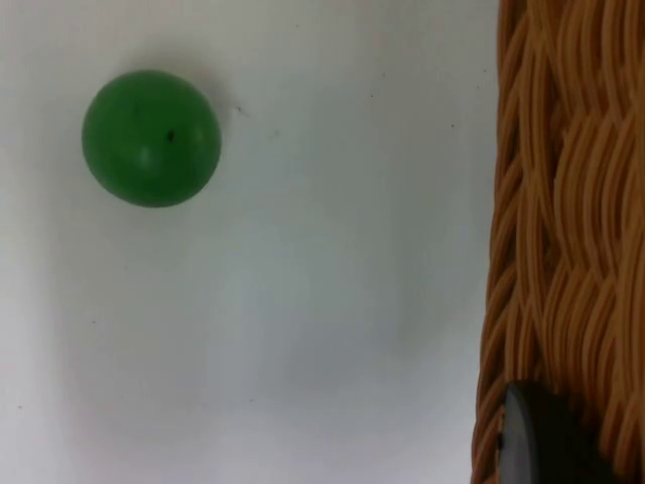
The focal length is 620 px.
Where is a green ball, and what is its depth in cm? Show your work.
Pixel: (151, 139)
Endpoints: (121, 199), (181, 79)
Size in pixels = √((181 − 121)² + (199 − 79)²) = 134 px
Physical size ≈ 4.3 cm
Distance from the camera = focal length × physical size / size in pixels = 620 × 4.3 / 134 = 19.9 cm
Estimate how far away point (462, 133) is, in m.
0.298
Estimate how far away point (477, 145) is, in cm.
30.5
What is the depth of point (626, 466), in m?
0.082
